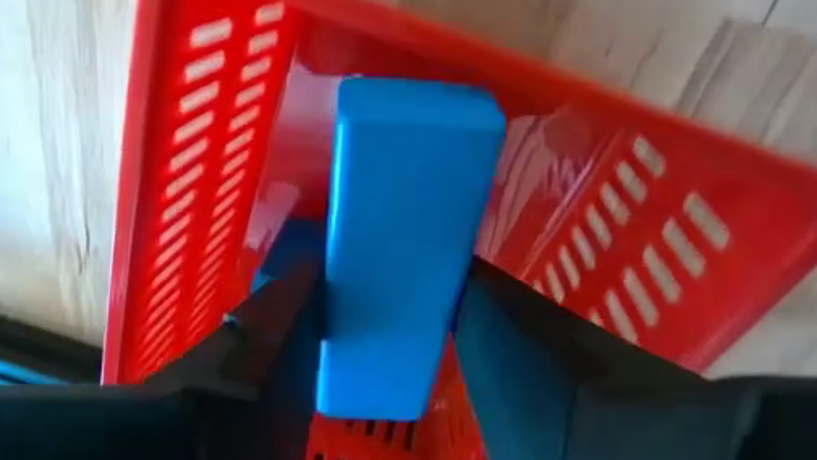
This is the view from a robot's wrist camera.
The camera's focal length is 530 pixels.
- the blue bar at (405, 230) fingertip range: 1in.
